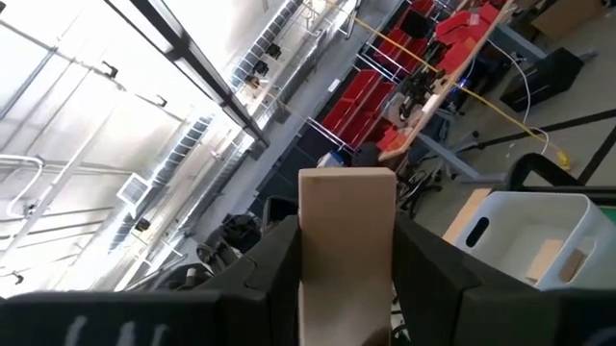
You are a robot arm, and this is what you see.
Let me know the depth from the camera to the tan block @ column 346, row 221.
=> 0.09 meters
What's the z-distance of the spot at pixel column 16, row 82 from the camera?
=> 2.10 meters
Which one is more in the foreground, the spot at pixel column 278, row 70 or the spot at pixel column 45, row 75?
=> the spot at pixel column 45, row 75
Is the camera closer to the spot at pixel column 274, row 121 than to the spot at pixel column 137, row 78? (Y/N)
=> N
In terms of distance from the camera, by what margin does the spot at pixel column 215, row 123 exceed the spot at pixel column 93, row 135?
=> 1.18 meters
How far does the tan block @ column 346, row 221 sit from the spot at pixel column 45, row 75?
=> 2.95 meters
